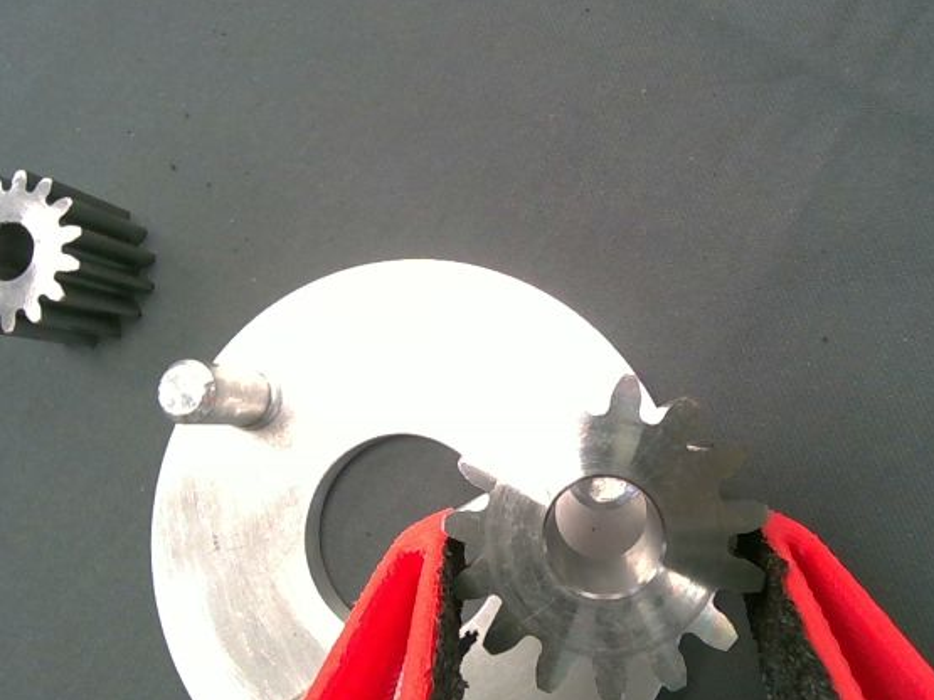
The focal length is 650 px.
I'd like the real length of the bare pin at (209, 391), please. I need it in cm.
2.8
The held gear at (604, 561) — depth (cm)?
8.7
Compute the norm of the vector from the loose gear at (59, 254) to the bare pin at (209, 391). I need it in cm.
6.1
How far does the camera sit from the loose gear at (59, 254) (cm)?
15.9
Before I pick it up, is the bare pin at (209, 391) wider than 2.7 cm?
No
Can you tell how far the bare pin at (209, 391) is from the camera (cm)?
14.0
